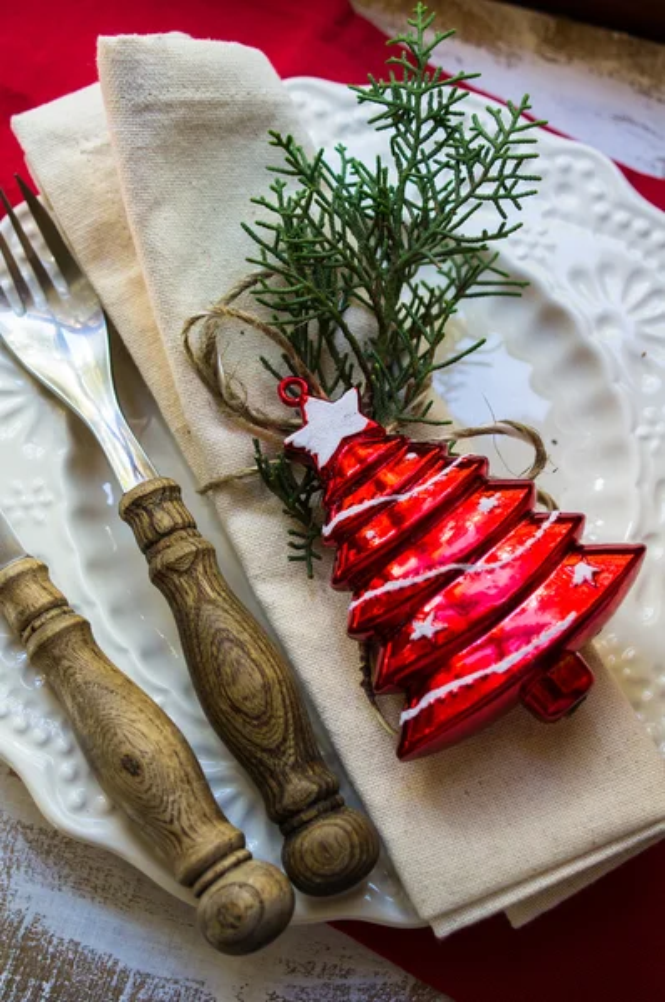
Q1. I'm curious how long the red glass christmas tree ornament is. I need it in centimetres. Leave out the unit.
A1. 10.0

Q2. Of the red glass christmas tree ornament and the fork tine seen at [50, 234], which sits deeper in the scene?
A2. fork tine

